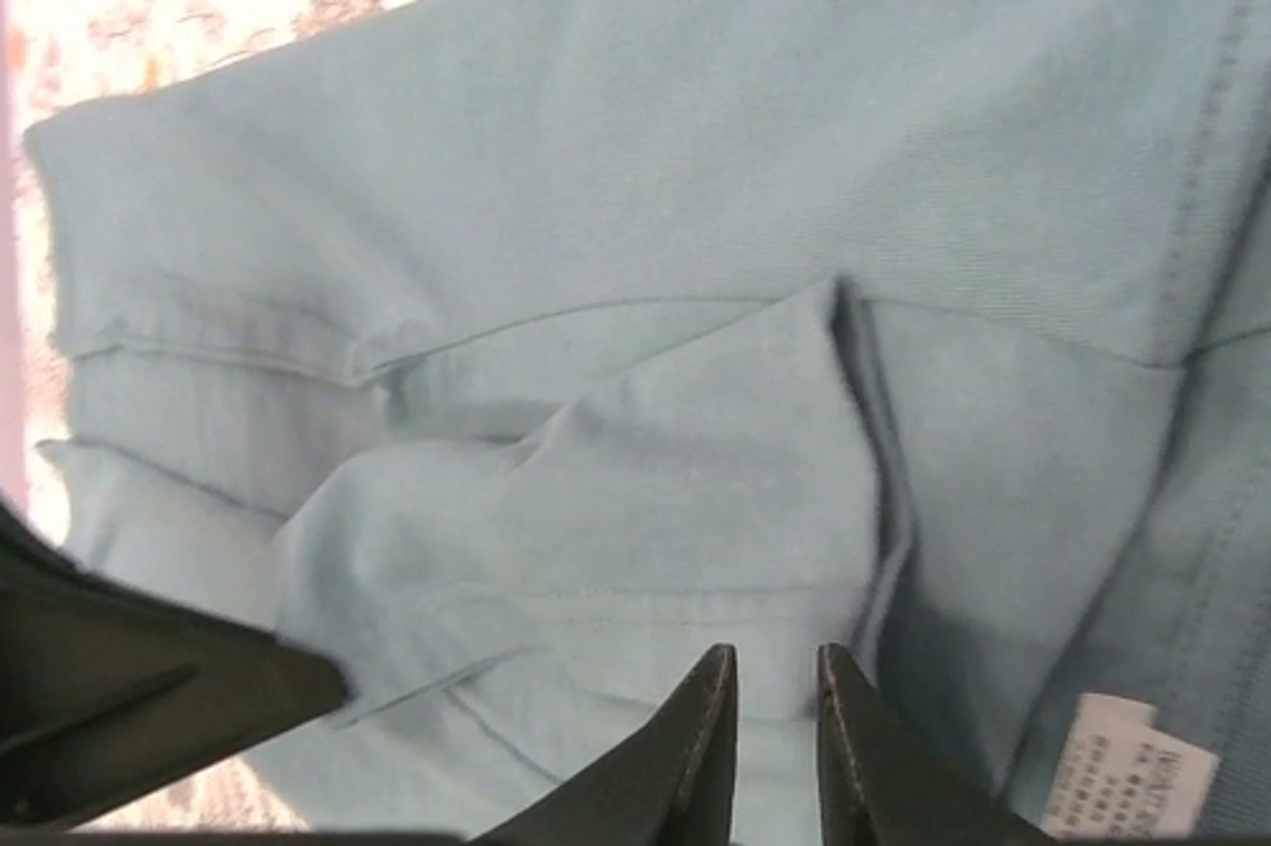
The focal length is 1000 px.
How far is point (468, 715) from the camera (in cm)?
27.3
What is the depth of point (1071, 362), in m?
0.16
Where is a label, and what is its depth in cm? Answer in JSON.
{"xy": [1129, 781], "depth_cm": 15.3}
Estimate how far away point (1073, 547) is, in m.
0.16
